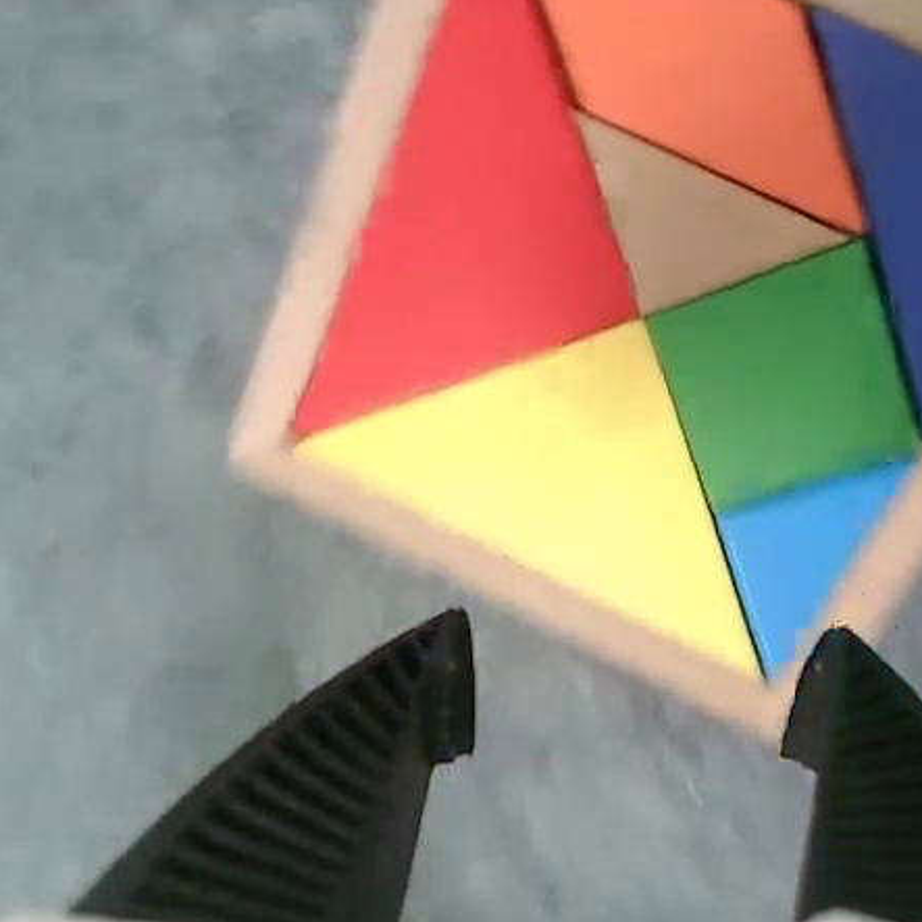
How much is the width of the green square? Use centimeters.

3.9

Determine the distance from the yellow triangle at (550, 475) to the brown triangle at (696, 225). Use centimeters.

5.5

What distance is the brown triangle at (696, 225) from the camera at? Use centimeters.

16.8

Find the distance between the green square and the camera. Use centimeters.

17.2

